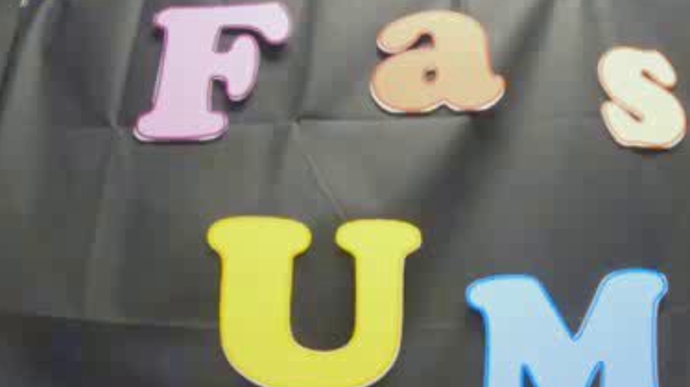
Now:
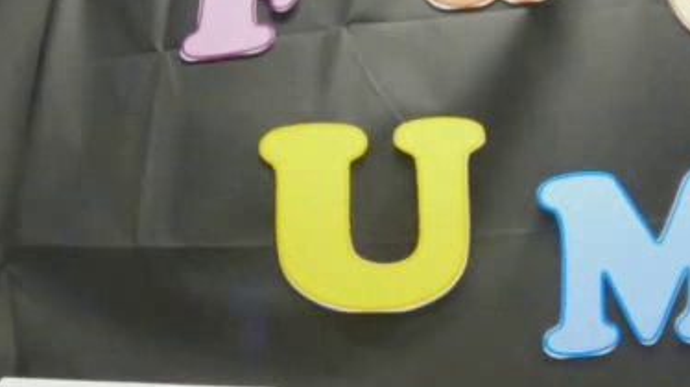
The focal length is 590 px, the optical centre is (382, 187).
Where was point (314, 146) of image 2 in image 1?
[260, 239]
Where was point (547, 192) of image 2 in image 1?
[475, 292]
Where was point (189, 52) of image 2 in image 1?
[143, 132]
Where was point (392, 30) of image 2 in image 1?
[340, 129]
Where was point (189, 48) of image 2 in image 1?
[143, 128]
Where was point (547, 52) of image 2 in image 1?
[484, 160]
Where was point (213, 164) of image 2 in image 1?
[160, 247]
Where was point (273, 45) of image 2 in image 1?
[226, 133]
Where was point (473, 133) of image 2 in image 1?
[410, 236]
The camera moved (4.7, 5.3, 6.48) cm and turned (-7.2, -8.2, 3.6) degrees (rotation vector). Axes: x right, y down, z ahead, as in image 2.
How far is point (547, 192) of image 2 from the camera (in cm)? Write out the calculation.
Match in image 1: (475, 292)
Lens distortion: too large to triangulate
Depth by eye ≈ 89.1 cm
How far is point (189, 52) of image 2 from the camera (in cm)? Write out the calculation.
Match in image 1: (143, 132)
Lens distortion: too large to triangulate
Depth by eye ≈ 107.8 cm
